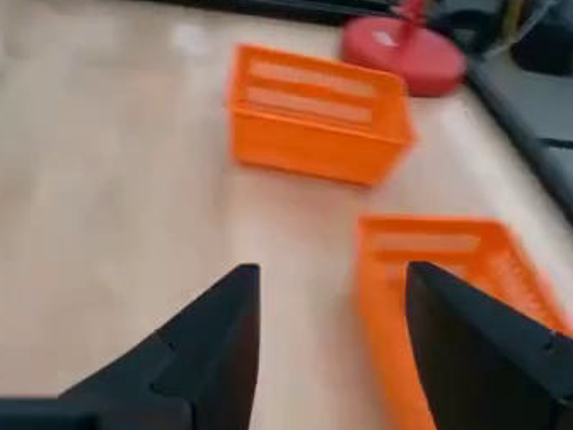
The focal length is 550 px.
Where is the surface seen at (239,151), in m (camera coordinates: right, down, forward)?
(-0.037, -0.051, 0.435)

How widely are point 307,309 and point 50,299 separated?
6.07 inches

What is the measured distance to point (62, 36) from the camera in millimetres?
530

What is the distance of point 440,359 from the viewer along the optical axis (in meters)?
0.09

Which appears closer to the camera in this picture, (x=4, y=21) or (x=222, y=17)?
(x=4, y=21)

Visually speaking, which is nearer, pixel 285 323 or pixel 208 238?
pixel 285 323

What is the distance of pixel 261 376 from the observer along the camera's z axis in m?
0.31

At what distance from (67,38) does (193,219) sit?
0.27 m

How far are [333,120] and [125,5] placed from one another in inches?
11.15

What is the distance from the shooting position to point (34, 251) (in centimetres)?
34.0

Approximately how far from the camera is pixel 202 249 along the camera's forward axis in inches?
14.61

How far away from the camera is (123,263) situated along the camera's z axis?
13.72 inches

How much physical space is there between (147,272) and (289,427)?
0.13 meters

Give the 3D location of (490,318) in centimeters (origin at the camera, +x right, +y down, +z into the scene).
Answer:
(2.9, 1.5, 8.0)

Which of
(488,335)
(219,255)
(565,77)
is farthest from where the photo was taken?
(565,77)

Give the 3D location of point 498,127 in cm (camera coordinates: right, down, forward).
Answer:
(22.4, -9.3, 58.3)

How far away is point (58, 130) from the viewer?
42.9cm

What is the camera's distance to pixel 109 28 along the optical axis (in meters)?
0.56

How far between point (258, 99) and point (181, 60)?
0.339ft

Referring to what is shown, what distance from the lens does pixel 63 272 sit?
1.098 ft

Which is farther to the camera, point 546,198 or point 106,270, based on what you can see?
point 546,198

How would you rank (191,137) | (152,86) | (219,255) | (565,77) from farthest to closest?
(565,77) → (152,86) → (191,137) → (219,255)

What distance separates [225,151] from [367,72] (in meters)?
0.15
